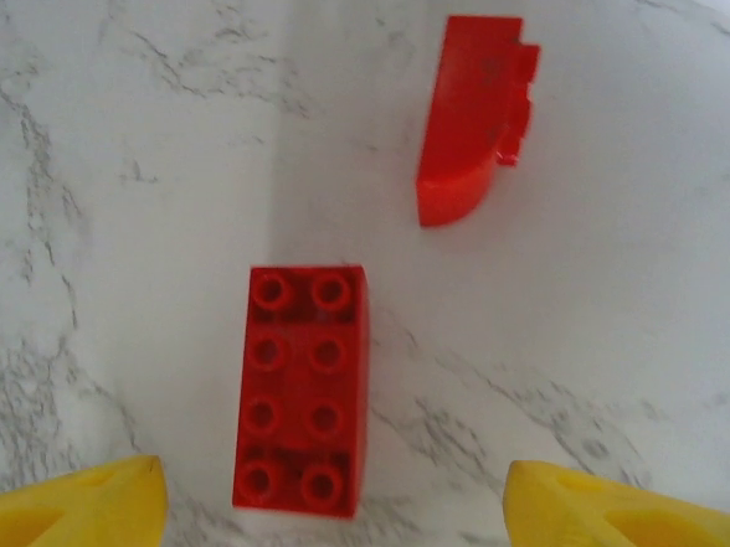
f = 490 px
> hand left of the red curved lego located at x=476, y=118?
Yes
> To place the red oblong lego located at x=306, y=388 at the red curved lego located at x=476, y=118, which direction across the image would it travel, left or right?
Right
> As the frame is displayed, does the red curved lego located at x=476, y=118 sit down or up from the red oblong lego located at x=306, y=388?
Up
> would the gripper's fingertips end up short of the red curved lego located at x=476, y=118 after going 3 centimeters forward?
Yes
